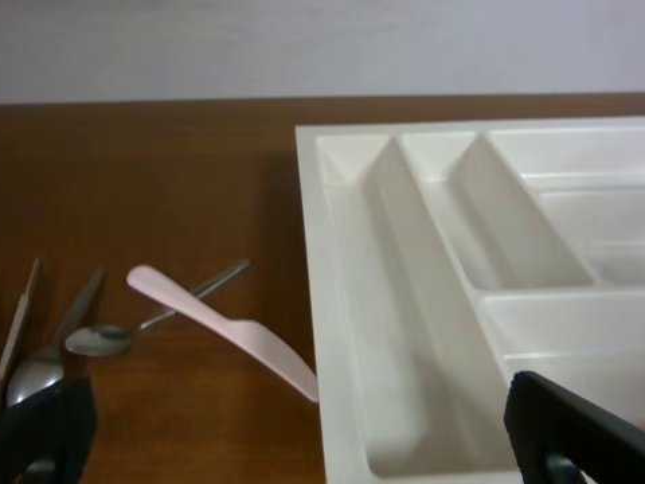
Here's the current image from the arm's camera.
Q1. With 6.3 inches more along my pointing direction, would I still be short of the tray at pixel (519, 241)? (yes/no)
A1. Yes

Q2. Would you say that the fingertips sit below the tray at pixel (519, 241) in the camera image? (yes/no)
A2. Yes

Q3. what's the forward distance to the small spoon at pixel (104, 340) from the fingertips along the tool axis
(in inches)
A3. 6.0 inches

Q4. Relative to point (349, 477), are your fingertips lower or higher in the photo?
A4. Higher

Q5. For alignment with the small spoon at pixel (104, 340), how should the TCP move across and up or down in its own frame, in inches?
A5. 5.1 inches to the left, 4.2 inches down

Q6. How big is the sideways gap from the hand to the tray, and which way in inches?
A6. 6.6 inches to the right

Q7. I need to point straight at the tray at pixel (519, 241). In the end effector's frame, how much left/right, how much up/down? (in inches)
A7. 6.6 inches to the right, 2.9 inches down

